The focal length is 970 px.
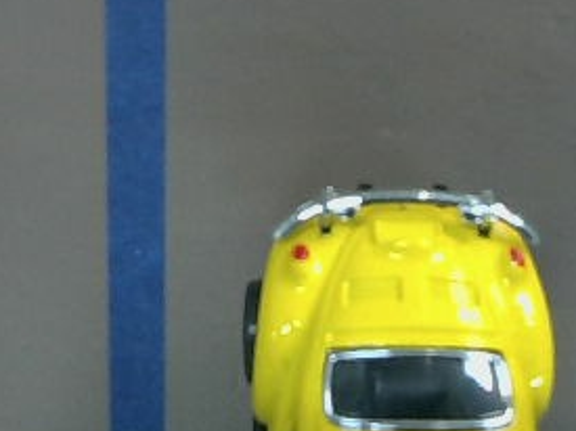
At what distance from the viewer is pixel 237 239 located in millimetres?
175

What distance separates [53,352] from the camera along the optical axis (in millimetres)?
181

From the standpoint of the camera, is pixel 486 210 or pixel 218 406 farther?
pixel 218 406

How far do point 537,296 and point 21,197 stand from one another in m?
0.090

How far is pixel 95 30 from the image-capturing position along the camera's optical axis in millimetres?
164

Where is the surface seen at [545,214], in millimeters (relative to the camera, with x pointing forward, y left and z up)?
(175, -47, 0)

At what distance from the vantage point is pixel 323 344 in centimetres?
13.8

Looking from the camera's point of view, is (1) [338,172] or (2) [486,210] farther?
(1) [338,172]

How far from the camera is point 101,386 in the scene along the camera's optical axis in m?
0.183

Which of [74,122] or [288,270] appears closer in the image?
[288,270]

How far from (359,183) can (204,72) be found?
34 millimetres

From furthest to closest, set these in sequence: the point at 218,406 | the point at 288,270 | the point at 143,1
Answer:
the point at 218,406 → the point at 143,1 → the point at 288,270

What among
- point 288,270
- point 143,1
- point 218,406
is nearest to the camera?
point 288,270

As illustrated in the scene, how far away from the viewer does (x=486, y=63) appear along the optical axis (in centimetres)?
16.7

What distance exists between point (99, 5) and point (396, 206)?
0.201 feet

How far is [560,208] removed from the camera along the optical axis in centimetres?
17.4

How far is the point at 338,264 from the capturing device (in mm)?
142

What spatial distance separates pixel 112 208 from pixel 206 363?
0.034 meters

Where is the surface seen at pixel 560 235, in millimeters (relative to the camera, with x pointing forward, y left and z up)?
(176, -50, -4)

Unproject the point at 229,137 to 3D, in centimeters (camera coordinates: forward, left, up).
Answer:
(17.0, 1.0, 1.4)

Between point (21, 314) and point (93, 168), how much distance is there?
30 millimetres

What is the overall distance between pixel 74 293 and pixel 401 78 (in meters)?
0.070

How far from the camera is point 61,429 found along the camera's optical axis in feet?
0.606
